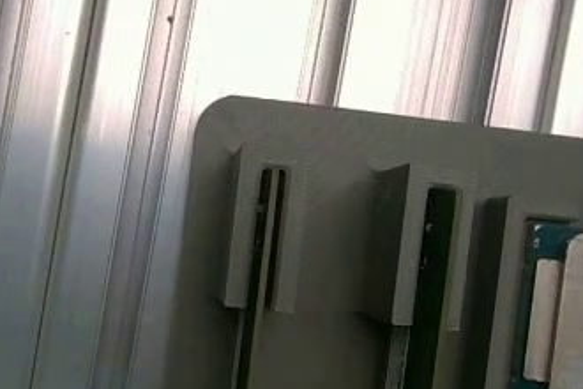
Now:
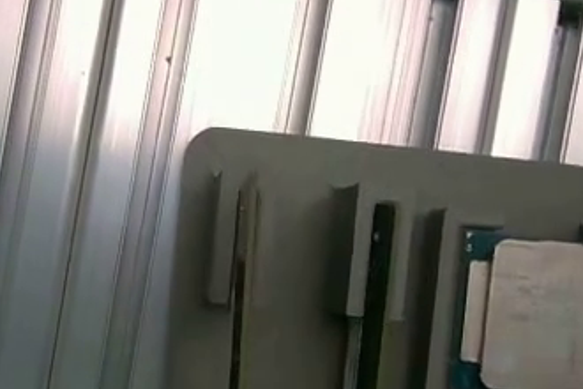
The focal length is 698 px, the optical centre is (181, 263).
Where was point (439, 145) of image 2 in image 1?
[492, 121]
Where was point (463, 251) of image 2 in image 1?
[529, 248]
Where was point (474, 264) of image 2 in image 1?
[542, 263]
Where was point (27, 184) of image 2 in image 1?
[2, 168]
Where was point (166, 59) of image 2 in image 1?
[168, 19]
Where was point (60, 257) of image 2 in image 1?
[42, 254]
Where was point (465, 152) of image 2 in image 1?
[523, 129]
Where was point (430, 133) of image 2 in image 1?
[481, 106]
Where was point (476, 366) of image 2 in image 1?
[542, 386]
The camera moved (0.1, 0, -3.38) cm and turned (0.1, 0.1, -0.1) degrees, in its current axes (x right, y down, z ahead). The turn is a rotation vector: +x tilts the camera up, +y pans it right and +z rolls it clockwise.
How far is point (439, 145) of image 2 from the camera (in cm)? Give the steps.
Same point in image 1: (492, 121)
Lens distortion: small
With the camera's turn undone = (492, 121) rotated by (-0.1, -0.1, 0.1) degrees = (491, 123)
Shift in x = 491 - 439 = 52 px
Pixels from centre = 491 - 181 = 310 px
Depth = (focal length * move right - pixels from centre * move ahead) / shift = (698 * 0.1 - 310 * (-3.38)) / 52 = (69.8 - (-1047.8)) / 52 = 1117.6 / 52 = 21.5 cm
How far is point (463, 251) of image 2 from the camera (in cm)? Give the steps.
Same point in image 1: (529, 248)
Lens distortion: small
With the camera's turn undone = (529, 248) rotated by (-0.1, -0.1, 0.1) degrees = (527, 250)
Shift in x = 527 - 463 = 64 px
Pixels from centre = 527 - 181 = 346 px
Depth = (focal length * move right - pixels from centre * move ahead) / shift = (698 * 0.1 - 346 * (-3.38)) / 64 = (69.8 - (-1169.48)) / 64 = 1239.28 / 64 = 19.4 cm
